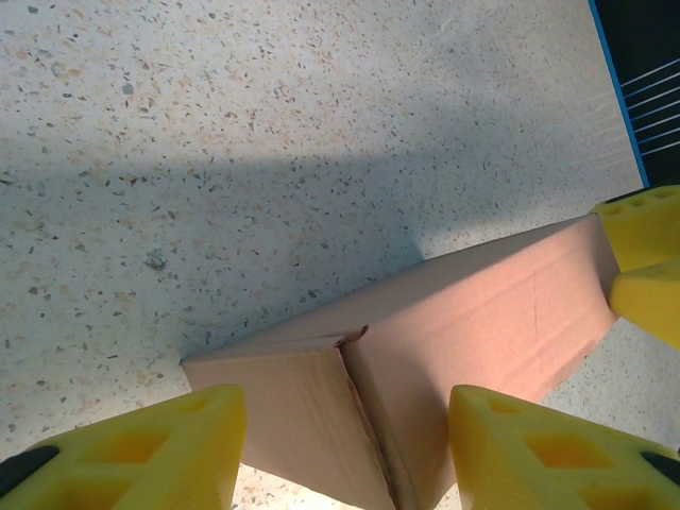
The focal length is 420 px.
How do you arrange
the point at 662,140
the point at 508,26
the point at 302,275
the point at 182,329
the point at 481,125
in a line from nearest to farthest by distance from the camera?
1. the point at 182,329
2. the point at 302,275
3. the point at 481,125
4. the point at 508,26
5. the point at 662,140

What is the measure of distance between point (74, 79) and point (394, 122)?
0.18 m

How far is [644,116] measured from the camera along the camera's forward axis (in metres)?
0.61

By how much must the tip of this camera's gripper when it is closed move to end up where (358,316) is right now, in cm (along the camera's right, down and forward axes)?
(0.4, -1.7, 2.1)

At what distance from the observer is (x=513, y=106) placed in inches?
14.75

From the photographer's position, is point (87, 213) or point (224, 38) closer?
point (87, 213)

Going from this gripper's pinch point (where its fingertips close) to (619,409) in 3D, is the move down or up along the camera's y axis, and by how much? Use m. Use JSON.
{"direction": "down", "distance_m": 0.109}

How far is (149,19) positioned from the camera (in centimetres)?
17.9

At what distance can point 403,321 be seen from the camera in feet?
0.32

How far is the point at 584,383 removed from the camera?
34.8cm

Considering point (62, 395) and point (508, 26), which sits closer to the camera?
point (62, 395)

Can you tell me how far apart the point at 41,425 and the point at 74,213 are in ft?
0.23

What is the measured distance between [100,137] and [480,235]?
24.3cm

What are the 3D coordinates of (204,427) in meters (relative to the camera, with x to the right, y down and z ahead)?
(-0.023, 0.030, 0.070)

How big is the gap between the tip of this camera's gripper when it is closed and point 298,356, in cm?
1.7

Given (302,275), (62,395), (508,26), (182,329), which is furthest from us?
(508,26)

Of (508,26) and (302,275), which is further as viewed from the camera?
(508,26)

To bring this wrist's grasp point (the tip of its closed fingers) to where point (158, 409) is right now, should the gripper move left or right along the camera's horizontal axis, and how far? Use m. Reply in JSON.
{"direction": "left", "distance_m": 0.035}

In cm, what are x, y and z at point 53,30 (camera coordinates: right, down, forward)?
(-10.8, -8.5, 15.5)

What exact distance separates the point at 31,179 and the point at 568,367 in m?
0.19

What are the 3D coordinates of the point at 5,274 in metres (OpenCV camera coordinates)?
(-0.108, 0.007, 0.132)

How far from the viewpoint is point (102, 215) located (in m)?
0.15

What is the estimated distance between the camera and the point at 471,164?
1.022ft

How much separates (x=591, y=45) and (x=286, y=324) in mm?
617

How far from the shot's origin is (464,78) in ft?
1.09

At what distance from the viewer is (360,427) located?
0.09 m

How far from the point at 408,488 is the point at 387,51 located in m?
0.27
